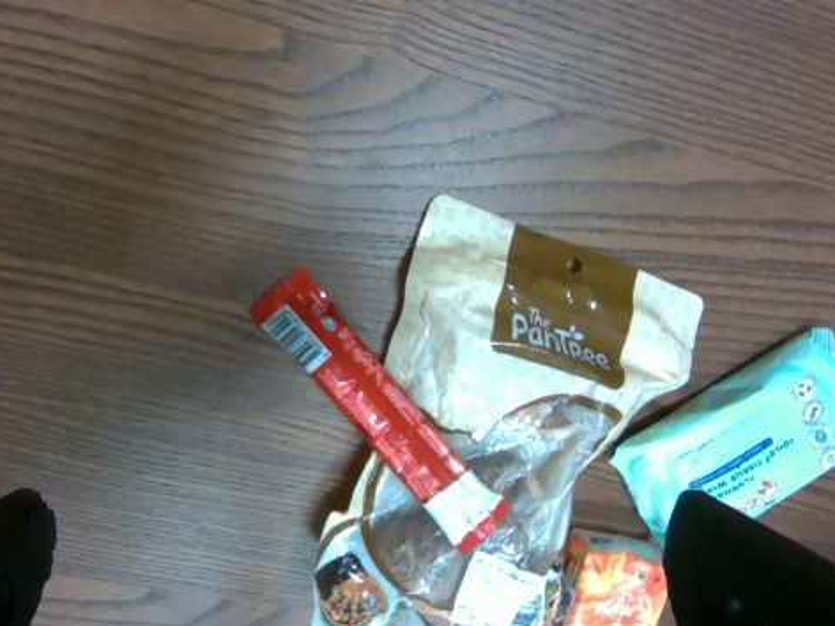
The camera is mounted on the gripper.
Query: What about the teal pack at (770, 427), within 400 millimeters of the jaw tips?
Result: yes
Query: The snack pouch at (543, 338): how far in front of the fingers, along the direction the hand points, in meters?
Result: Estimated 0.164 meters.
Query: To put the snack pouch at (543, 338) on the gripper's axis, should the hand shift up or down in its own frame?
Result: It's down in the gripper's frame.
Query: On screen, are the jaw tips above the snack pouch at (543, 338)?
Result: No.
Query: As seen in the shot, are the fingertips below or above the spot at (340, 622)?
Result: In the shot, the fingertips are above the spot at (340, 622).
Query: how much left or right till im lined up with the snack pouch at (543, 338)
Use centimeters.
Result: Close to 8.9 centimeters to the right.
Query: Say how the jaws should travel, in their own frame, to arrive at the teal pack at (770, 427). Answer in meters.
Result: Go 0.216 meters to the right, 0.106 meters down and 0.169 meters forward.
